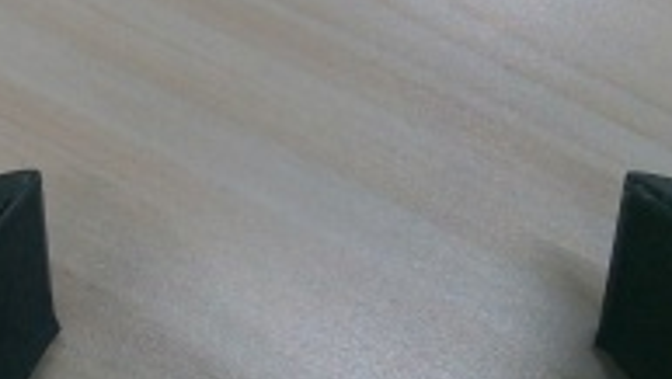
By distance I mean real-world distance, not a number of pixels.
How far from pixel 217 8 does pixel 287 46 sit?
0.047 ft

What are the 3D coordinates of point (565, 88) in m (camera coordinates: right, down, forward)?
(0.037, -0.017, 0.127)

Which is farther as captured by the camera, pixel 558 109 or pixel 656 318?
pixel 558 109

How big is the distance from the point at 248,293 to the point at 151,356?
0.052 feet

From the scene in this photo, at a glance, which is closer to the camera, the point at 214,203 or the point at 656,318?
the point at 656,318

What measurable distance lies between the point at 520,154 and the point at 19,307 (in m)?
0.078

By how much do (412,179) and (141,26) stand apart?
0.053m

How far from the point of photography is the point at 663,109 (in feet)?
0.418

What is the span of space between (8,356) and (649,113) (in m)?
0.102

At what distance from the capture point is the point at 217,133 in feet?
0.387

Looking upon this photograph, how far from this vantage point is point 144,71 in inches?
4.80

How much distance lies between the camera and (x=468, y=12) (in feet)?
0.437

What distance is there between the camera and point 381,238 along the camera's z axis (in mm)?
112

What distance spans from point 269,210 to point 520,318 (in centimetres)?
3.8

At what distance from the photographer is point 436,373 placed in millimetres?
104

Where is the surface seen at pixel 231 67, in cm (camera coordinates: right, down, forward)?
(-1.7, -2.0, 12.4)

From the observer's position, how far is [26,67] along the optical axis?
0.395ft

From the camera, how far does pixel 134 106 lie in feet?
0.390

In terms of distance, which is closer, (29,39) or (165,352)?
(165,352)

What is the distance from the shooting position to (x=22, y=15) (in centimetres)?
12.5

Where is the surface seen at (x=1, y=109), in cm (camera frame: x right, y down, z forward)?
(-5.4, -1.3, 11.6)
